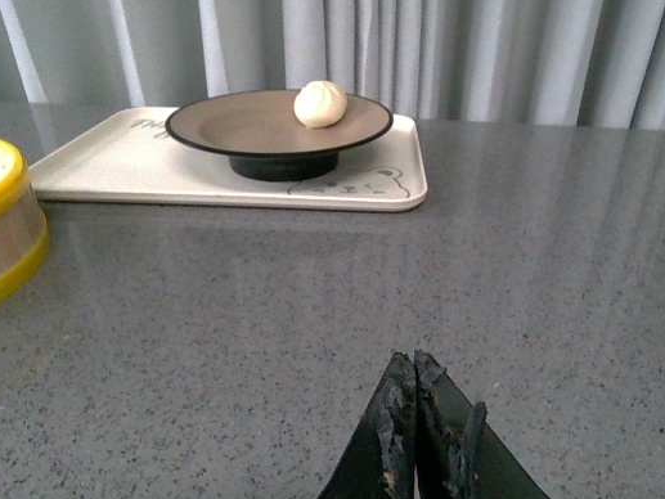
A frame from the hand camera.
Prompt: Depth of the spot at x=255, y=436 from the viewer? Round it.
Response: about 24 cm

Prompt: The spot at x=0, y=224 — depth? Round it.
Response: about 34 cm

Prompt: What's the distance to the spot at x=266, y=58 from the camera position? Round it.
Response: about 72 cm

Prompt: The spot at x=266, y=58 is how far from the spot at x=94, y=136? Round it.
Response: about 25 cm

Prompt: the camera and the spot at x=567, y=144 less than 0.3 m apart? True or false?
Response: false

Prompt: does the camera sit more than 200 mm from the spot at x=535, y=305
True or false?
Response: true

